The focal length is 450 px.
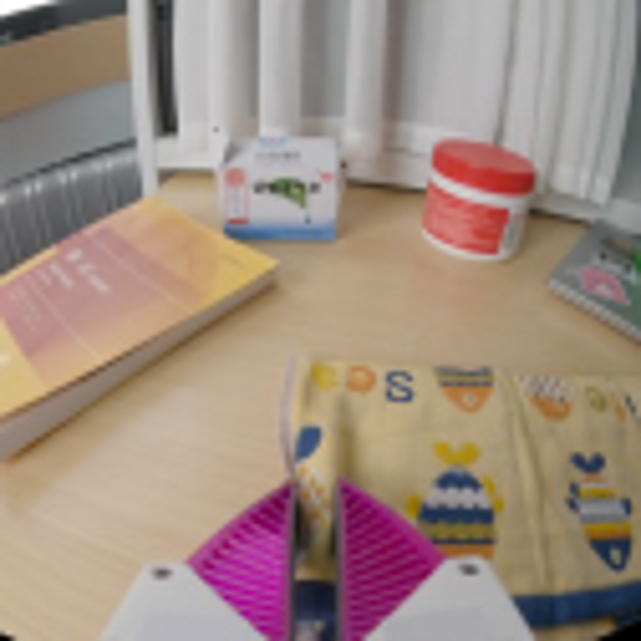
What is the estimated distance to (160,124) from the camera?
0.483 metres

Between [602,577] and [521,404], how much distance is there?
11.7cm

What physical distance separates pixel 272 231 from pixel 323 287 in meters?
0.082

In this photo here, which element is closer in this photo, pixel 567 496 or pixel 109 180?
pixel 567 496

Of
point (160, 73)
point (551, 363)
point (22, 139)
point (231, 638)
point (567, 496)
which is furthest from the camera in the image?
point (22, 139)

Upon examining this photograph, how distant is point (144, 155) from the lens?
1.624ft

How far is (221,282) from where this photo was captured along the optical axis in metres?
0.291

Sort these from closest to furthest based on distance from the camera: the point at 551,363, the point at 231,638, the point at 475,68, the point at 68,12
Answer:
1. the point at 231,638
2. the point at 551,363
3. the point at 475,68
4. the point at 68,12

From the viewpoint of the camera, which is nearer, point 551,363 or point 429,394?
point 429,394

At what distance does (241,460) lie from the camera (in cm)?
21.0

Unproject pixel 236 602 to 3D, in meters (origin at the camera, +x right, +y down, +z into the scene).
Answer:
(-0.018, 0.063, 0.084)

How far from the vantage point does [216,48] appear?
33.9 cm

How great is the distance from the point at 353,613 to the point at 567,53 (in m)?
0.464

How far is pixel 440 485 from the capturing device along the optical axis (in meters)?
0.200

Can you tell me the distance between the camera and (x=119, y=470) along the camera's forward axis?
0.198 m

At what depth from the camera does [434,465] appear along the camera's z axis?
0.210 metres

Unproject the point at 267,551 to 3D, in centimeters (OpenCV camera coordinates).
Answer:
(-1.4, 6.0, 10.5)

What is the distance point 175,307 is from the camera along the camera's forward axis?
27.0cm

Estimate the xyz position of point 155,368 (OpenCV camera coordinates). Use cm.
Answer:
(-10.0, 2.9, 25.6)

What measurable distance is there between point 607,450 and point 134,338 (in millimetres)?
285

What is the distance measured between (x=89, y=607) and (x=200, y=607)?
110mm

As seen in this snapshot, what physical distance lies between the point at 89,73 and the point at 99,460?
25.22 inches

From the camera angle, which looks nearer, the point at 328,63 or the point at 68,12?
the point at 328,63
